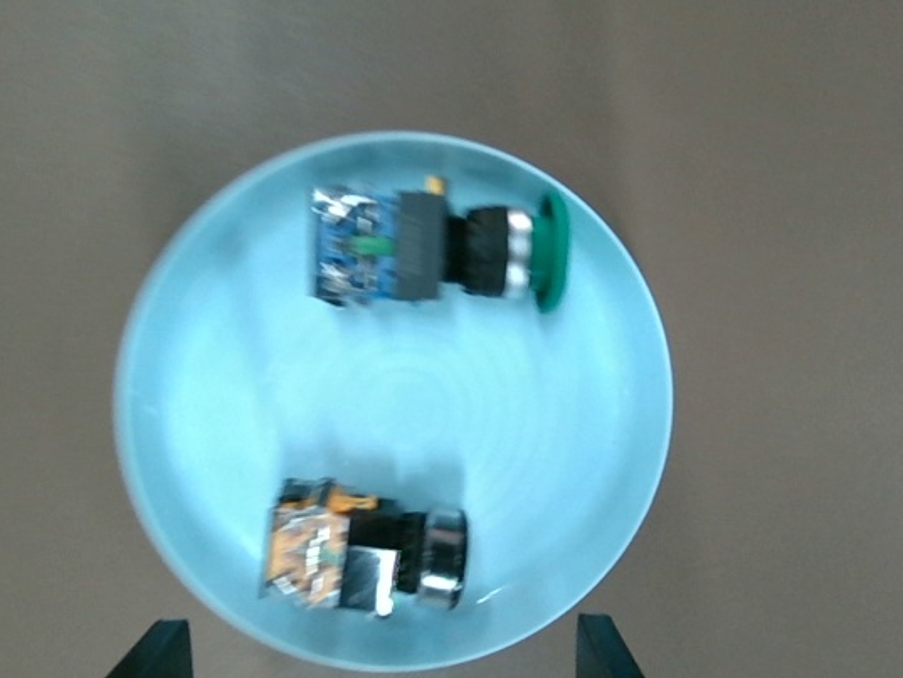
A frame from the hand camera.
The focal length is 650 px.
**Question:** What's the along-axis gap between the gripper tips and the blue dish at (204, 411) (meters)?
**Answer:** around 0.067 m

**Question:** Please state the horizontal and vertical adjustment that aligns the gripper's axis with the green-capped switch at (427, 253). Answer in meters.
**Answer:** right 0.010 m; up 0.098 m

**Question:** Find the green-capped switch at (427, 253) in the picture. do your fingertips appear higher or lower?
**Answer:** lower

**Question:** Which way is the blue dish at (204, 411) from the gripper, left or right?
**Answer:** left

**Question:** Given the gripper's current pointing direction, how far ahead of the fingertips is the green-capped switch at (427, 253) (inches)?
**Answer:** around 1.6 in

